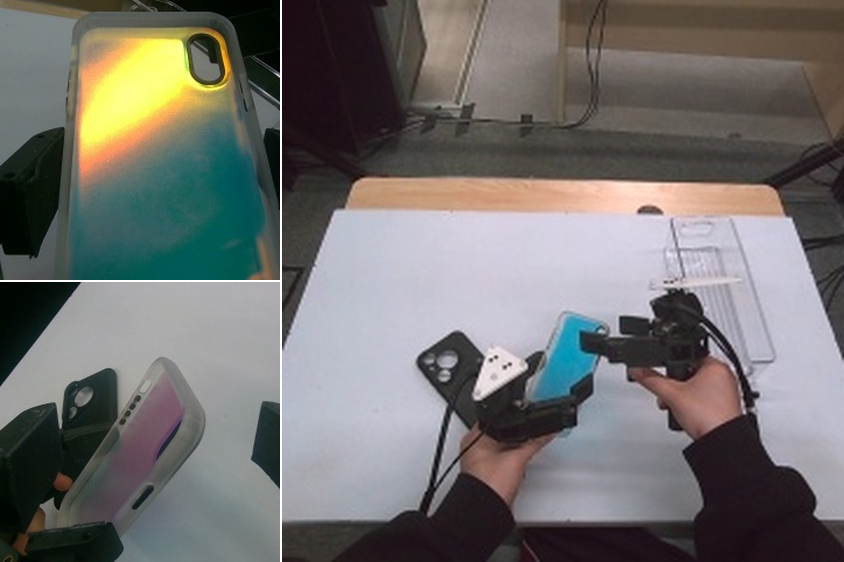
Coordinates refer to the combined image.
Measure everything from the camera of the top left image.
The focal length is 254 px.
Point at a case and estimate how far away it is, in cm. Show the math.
Position in the image: (165, 158)
Opposite edges: (64, 145), (263, 145)
Size in pixels = 263 - 64 = 199 px
True size ~ 6.9 cm
Distance from the camera = focal length * true size / size in pixels = 254 * 6.9 / 199 = 8.8 cm
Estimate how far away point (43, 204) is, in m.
0.075
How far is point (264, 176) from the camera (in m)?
0.085
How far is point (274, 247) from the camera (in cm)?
7.7
